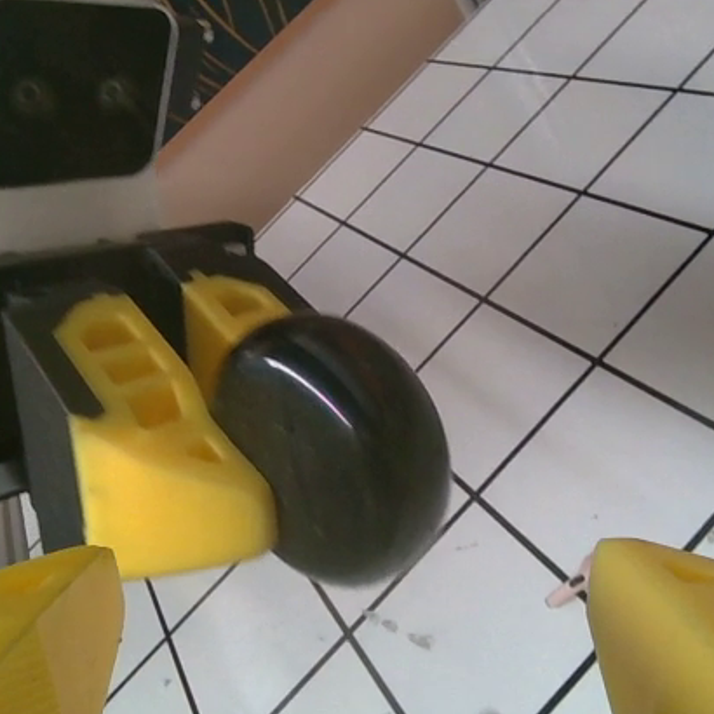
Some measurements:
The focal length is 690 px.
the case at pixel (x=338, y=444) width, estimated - 3.2cm
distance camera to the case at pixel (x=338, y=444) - 10.5cm
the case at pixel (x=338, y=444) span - 4.5cm
